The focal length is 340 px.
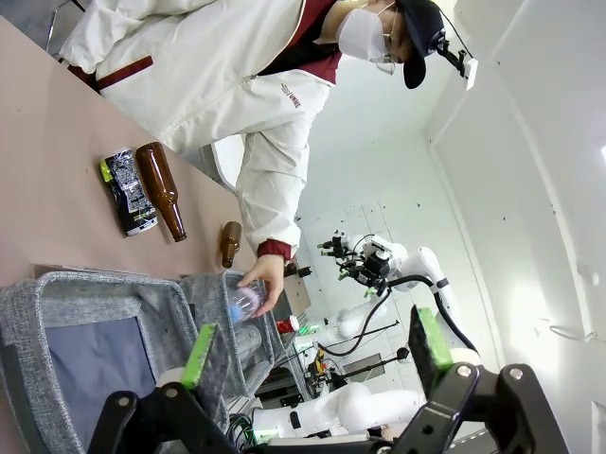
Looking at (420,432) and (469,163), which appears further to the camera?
(469,163)

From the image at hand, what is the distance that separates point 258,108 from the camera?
69.0 cm

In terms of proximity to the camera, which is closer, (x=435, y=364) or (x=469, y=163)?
(x=435, y=364)

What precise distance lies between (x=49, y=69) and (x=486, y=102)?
3.297 metres

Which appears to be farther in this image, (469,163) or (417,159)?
(417,159)

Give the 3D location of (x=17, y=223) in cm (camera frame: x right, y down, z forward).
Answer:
(-30.0, -0.9, 27.1)

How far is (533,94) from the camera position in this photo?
205.3 cm

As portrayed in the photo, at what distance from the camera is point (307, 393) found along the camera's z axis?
215.6cm

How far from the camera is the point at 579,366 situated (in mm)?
2087

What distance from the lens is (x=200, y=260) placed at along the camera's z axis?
29.60 inches

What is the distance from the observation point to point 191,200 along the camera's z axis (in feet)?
2.670

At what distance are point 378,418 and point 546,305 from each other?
2578mm

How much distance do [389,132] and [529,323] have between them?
277.7 centimetres

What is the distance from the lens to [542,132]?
2.114 metres

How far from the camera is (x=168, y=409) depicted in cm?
8.8

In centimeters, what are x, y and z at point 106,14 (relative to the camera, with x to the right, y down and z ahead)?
(-32.3, -35.7, 41.6)

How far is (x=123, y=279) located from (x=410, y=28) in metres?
0.619

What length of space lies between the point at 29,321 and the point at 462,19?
352.4 cm

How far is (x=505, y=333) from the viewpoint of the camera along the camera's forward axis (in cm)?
335.8

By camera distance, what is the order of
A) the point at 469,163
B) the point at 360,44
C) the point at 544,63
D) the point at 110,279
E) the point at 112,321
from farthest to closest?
the point at 469,163, the point at 544,63, the point at 360,44, the point at 112,321, the point at 110,279

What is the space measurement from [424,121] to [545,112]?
2.107 metres

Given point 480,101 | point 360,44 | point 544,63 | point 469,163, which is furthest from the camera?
point 469,163

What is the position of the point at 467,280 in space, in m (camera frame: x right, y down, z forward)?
(1.968, 0.580, 3.784)
